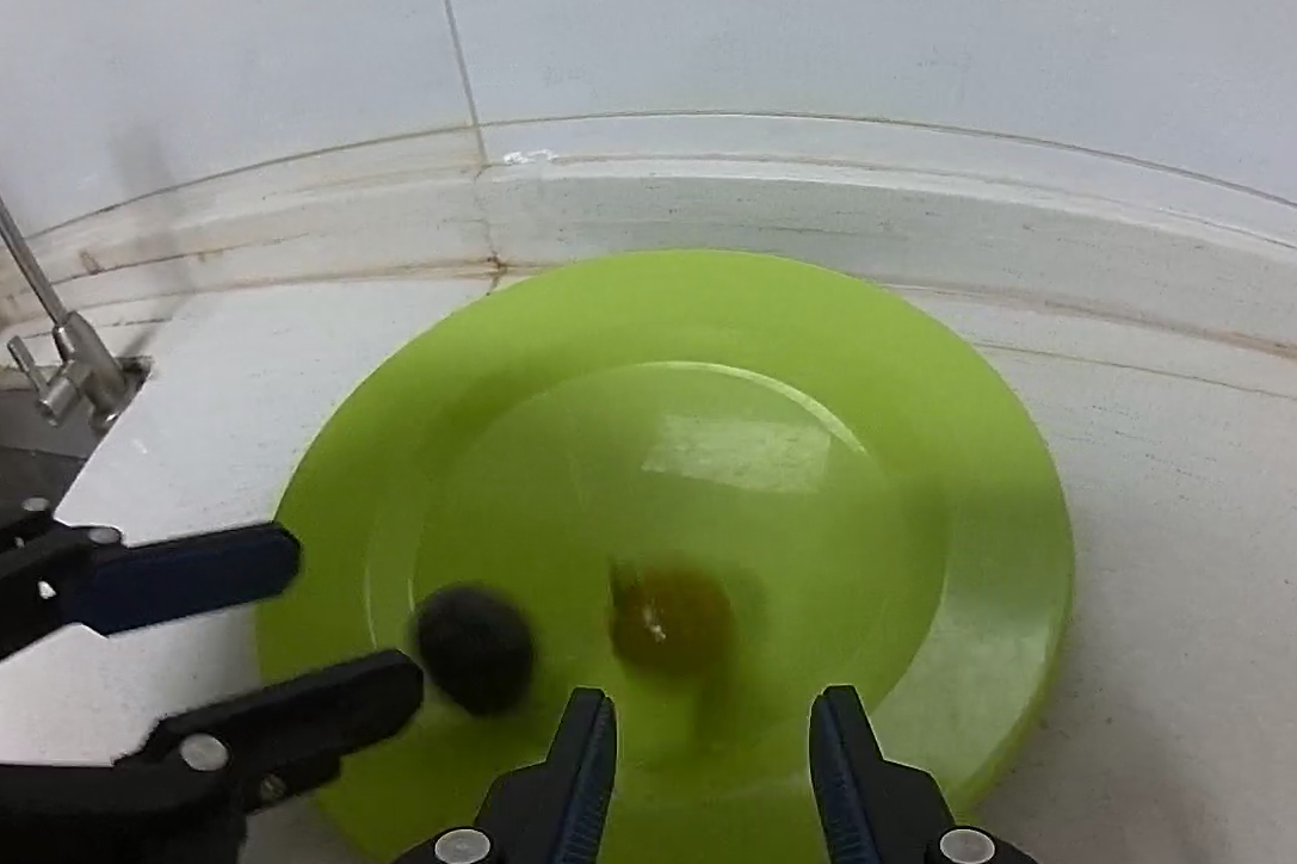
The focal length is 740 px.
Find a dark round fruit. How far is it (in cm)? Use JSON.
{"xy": [473, 640], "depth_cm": 15.2}
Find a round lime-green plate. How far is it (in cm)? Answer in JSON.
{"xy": [771, 425], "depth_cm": 21.5}
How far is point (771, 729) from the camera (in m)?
0.16
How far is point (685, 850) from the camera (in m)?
0.14
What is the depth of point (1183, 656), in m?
0.17
